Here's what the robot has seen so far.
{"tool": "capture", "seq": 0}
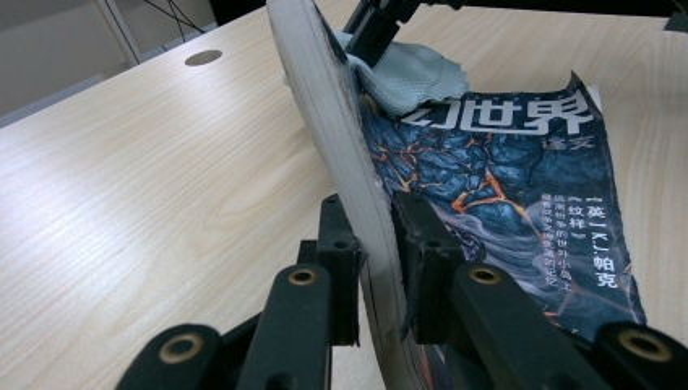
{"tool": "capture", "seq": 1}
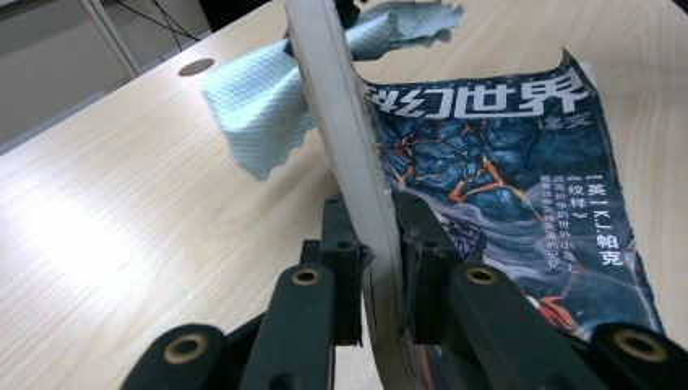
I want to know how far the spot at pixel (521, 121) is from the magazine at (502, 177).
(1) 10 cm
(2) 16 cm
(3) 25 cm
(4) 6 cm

4

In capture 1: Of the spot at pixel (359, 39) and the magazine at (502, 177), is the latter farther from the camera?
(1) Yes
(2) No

1

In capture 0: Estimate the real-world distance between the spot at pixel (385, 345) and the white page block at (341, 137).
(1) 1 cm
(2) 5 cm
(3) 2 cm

2

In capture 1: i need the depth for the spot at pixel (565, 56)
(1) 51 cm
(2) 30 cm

2

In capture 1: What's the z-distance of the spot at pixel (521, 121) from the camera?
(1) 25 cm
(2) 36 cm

1

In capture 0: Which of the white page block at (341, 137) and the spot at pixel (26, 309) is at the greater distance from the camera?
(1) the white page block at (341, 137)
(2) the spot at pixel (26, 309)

2

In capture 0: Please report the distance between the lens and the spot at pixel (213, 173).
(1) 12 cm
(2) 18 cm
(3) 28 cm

3

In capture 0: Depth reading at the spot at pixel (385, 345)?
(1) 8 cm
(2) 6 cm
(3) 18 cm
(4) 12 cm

1

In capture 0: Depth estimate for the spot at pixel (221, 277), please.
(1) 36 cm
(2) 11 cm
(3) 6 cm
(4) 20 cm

4

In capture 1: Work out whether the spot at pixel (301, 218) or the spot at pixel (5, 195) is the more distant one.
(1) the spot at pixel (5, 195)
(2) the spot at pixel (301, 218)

1

